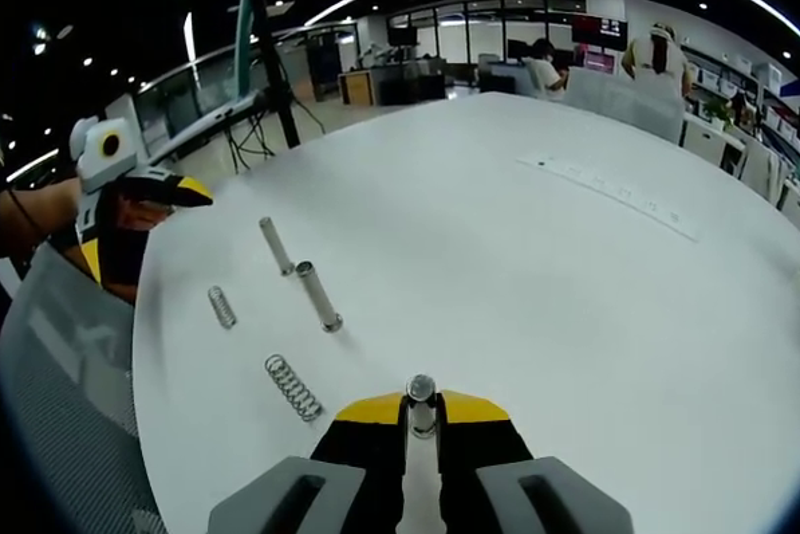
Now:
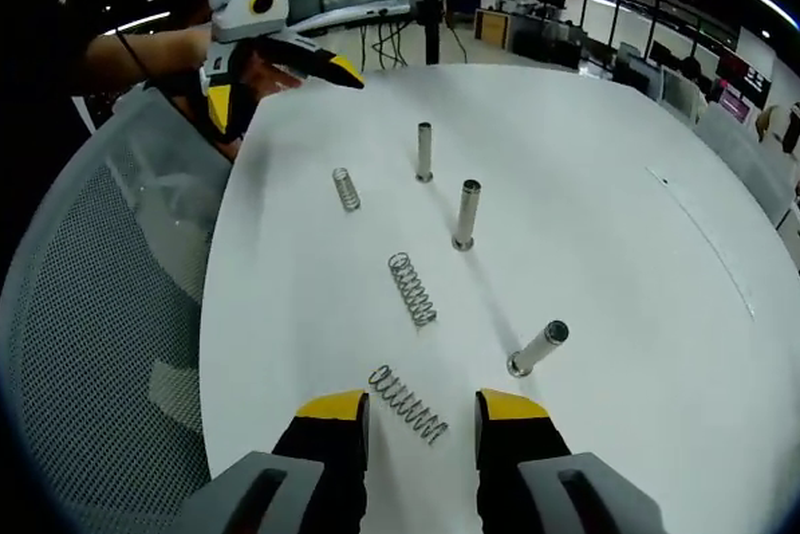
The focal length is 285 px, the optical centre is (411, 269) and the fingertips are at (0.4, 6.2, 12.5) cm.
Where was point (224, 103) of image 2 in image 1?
[95, 258]
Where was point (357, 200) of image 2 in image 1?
[232, 315]
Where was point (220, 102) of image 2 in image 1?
[91, 258]
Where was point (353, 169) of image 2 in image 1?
[226, 284]
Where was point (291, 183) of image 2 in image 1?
[182, 313]
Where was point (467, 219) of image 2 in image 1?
[320, 301]
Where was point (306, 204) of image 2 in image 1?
[195, 332]
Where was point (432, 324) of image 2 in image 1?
[321, 415]
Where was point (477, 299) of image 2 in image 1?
[358, 374]
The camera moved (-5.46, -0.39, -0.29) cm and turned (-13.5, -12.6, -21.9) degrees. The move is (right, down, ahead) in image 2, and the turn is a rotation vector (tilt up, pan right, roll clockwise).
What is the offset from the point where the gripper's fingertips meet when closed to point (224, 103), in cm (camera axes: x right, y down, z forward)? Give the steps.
Match in image 1: (95, 258)
Lens distortion: too large to triangulate
Depth ≈ 15.9 cm
Right of the camera ≈ -14.7 cm
Down from the camera ≈ -13.0 cm
Offset = (right, down, depth) − fingertips = (-14.7, -13.0, 15.9) − (0.4, 6.2, 12.5) = (-15.1, -19.2, 3.4) cm
Would closing now pinch that exact spot? no
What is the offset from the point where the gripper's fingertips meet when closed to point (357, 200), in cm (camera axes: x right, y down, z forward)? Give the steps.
Match in image 1: (232, 315)
Lens distortion: too large to triangulate
Depth ≈ 24.5 cm
Right of the camera ≈ -4.9 cm
Down from the camera ≈ -6.1 cm
Offset = (right, down, depth) − fingertips = (-4.9, -6.1, 24.5) − (0.4, 6.2, 12.5) = (-5.3, -12.3, 12.0) cm
Would closing now pinch that exact spot? no
